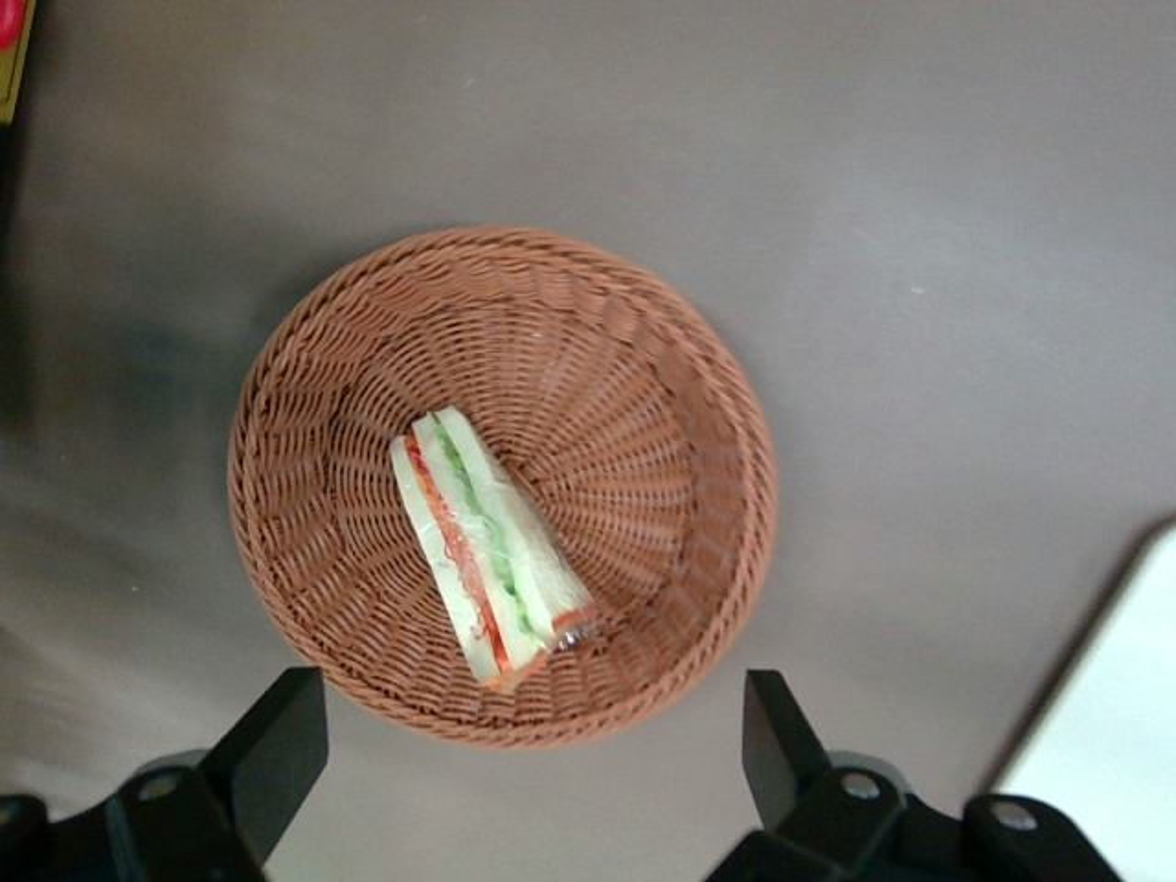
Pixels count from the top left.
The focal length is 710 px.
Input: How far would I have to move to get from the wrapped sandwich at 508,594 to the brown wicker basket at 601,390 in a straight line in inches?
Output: 5.1 in
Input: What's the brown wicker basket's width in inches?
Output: 11.4 in
